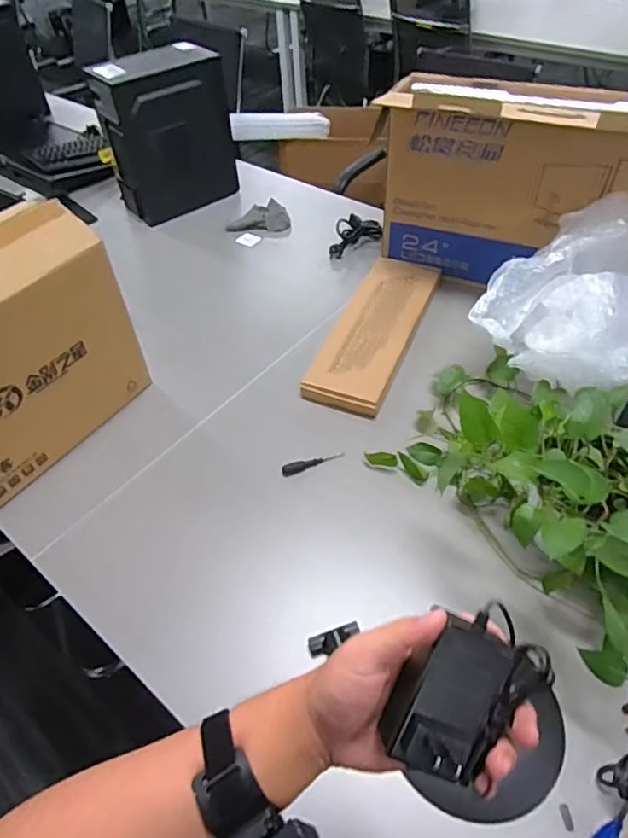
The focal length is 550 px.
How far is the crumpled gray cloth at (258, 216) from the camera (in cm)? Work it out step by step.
Edge pixels: (226, 226), (290, 229)
True span: about 17.5 cm
Span in the image = sqrt((290 - 226)^2 + (229 - 226)^2) = 64 px
Depth = focal length * true span / span in the image = 550 * 17.5 / 64 = 150.4 cm
